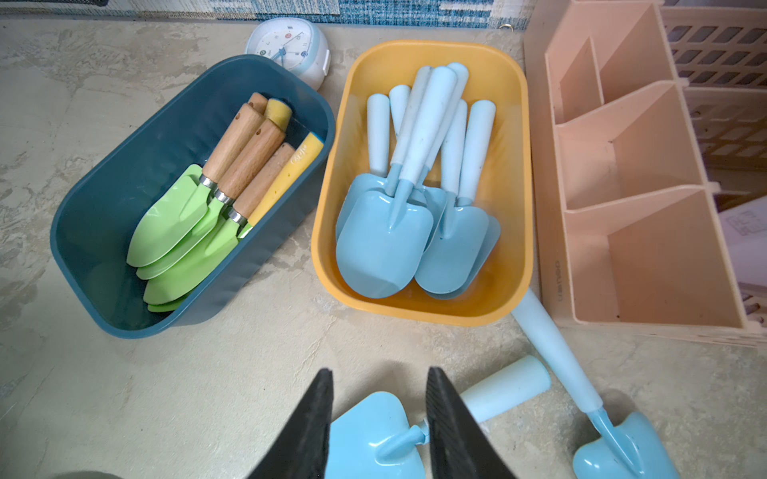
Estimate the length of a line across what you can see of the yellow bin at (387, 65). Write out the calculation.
Real size ≈ 16.6 cm
Edges: (326, 168), (531, 191)
Apparent size = √((531 − 326)² + (191 − 168)²) = 206 px
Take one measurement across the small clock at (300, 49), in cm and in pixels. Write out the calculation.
Real size ≈ 10.5 cm
Edges: (257, 27), (329, 64)
Apparent size = √((329 − 257)² + (64 − 27)²) = 81 px
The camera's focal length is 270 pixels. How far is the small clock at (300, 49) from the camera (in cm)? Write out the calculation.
Distance from the camera = focal length × real size / apparent size = 270 × 10.5 / 81 = 35.0 cm
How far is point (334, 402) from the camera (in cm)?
23.7
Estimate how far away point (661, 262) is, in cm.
19.9
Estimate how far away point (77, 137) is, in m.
0.35
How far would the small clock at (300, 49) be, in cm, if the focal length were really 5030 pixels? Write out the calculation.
Distance from the camera = focal length × real size / apparent size = 5030 × 10.5 / 81 = 652.0 cm
